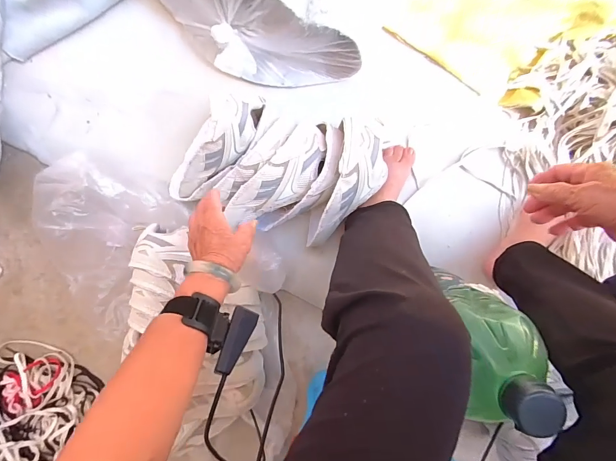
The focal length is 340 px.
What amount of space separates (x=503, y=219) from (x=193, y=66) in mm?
654

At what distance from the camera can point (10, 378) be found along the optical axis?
65.8cm

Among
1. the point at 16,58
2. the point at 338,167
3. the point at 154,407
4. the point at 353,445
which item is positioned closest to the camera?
the point at 154,407

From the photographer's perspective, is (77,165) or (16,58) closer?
(77,165)

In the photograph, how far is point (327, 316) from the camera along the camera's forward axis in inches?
13.87

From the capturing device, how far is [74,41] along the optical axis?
24.18 inches

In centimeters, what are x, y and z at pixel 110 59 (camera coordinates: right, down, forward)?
(-36.5, -31.6, 61.3)

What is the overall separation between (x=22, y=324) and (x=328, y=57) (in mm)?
778

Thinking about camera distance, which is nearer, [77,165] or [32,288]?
[77,165]

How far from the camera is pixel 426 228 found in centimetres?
66.7

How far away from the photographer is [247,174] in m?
0.545

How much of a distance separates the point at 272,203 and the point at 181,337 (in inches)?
11.60

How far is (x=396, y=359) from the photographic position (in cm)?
29.7

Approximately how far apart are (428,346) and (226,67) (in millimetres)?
500

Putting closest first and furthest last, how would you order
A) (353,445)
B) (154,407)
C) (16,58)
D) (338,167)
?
(154,407)
(353,445)
(338,167)
(16,58)

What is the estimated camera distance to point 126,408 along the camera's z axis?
0.836 feet

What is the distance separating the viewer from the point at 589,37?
62.2 cm

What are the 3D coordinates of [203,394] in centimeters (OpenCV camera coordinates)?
(-19.9, 30.9, 64.8)

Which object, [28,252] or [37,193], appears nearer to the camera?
[37,193]

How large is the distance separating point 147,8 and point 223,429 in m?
0.811

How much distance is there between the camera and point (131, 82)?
0.612 meters

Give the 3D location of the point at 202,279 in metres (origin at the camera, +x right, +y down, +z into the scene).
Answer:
(-0.111, 0.052, 0.358)

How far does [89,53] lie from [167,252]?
1.361 feet
